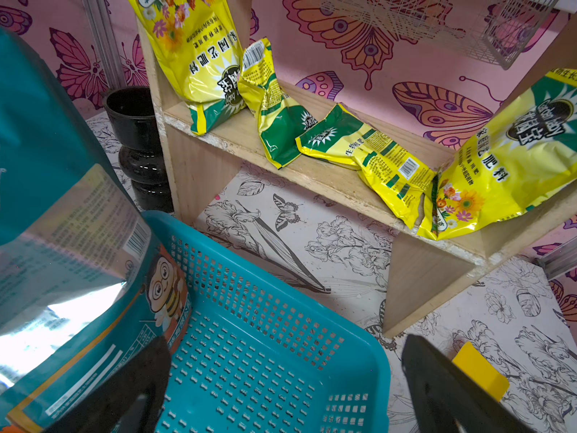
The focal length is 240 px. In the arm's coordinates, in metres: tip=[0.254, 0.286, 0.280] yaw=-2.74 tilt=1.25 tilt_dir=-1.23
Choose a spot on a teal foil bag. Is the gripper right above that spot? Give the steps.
Teal foil bag: pixel (67, 287)
Where the gripper would land: (247, 429)
Error right in the image ≈ -0.150 m
Error up in the image ≈ 0.056 m
Image right, in the arm's axes = (cos(yaw), sin(yaw)) = (cos(-2.74), sin(-2.74)) = (-0.920, -0.391)
Image up, in the arm's axes = (-sin(yaw), cos(yaw)) = (0.391, -0.920)
Move = error right × image right + error up × image up = -0.150 × (-0.920, -0.391) + 0.056 × (0.391, -0.920) = (0.160, 0.007) m
Goal = tip + move = (0.254, 0.286) + (0.160, 0.007) = (0.414, 0.293) m
Distance to move = √(0.160² + 0.007²) = 0.160 m
Lined up (within 0.02 m)? 0.160 ≥ 0.02, so no
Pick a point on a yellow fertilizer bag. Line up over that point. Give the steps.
Yellow fertilizer bag: pixel (572, 122)
Where the gripper would land: (247, 429)
Error right in the image ≈ 0.195 m
Error up in the image ≈ 0.135 m
Image right, in the arm's axes = (cos(yaw), sin(yaw)) = (cos(-2.74), sin(-2.74)) = (-0.920, -0.391)
Image up, in the arm's axes = (-sin(yaw), cos(yaw)) = (0.391, -0.920)
Move = error right × image right + error up × image up = 0.195 × (-0.920, -0.391) + 0.135 × (0.391, -0.920) = (-0.127, -0.200) m
Goal = tip + move = (0.254, 0.286) + (-0.127, -0.200) = (0.127, 0.086) m
Distance to move = √((-0.127)² + (-0.200)²) = 0.237 m
Lined up before the move (within 0.02 m)? 0.237 ≥ 0.02, so no
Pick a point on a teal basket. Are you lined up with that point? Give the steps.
Teal basket: pixel (279, 367)
Where the gripper would land: (247, 429)
Error right in the image ≈ 0.035 m
Error up in the image ≈ 0.061 m
Image right, in the arm's axes = (cos(yaw), sin(yaw)) = (cos(-2.74), sin(-2.74)) = (-0.920, -0.391)
Image up, in the arm's axes = (-sin(yaw), cos(yaw)) = (0.391, -0.920)
Move = error right × image right + error up × image up = 0.035 × (-0.920, -0.391) + 0.061 × (0.391, -0.920) = (-0.008, -0.070) m
Goal = tip + move = (0.254, 0.286) + (-0.008, -0.070) = (0.246, 0.216) m
Distance to move = √((-0.008)² + (-0.070)²) = 0.070 m
Lined up (within 0.02 m)? 0.070 ≥ 0.02, so no
